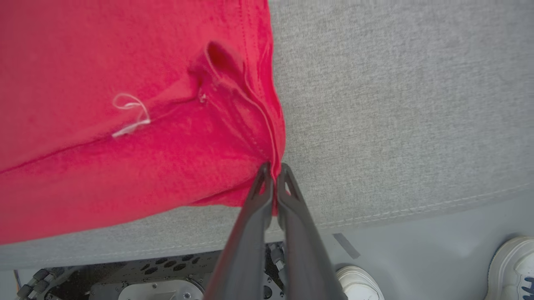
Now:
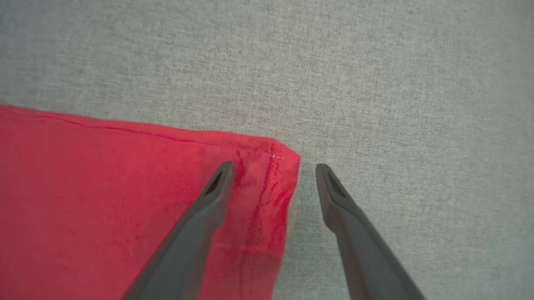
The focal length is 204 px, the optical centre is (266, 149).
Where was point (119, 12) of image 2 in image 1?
out of view
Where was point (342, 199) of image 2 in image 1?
on the gripper
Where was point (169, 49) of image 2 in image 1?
out of view
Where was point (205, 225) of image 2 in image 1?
on the gripper
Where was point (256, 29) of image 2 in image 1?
out of view
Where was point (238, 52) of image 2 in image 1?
out of view
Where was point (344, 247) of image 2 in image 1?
on the gripper
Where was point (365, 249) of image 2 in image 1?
on the gripper
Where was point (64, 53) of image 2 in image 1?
out of view
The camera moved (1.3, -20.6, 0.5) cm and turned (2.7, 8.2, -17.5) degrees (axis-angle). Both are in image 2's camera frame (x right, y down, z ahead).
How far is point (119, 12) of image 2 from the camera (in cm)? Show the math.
Match in image 1: out of view, so can't triangulate
Depth by eye ≈ 11.2 cm
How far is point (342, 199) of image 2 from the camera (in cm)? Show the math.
Match in image 1: it moves with the camera, so can't triangulate
Depth by eye ≈ 8.1 cm
